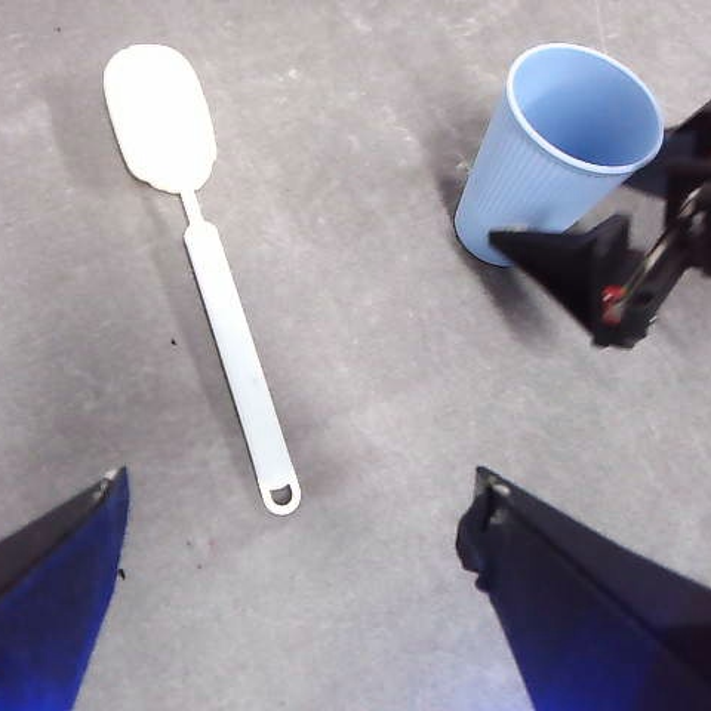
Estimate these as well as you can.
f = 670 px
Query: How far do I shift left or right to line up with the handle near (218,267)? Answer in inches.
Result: That's 1.8 inches to the left.
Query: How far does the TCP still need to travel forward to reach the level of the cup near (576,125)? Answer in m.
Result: The cup near (576,125) is 0.299 metres ahead.
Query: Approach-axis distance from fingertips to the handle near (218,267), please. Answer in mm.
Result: About 264 millimetres along the axis.
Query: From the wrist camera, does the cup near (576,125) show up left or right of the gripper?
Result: Right, no doubt.
